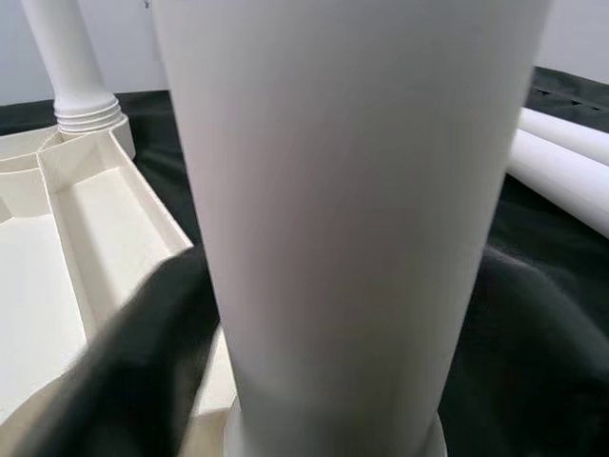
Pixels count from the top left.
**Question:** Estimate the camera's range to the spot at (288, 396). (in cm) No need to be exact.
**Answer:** 6 cm

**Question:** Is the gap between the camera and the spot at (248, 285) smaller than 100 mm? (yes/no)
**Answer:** Yes

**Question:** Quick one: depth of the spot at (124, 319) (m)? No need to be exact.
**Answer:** 0.06 m

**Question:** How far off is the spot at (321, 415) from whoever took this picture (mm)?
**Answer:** 62 mm

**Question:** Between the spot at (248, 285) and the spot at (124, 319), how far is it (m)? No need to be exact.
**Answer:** 0.02 m

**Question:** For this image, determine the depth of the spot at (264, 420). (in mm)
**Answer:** 68 mm

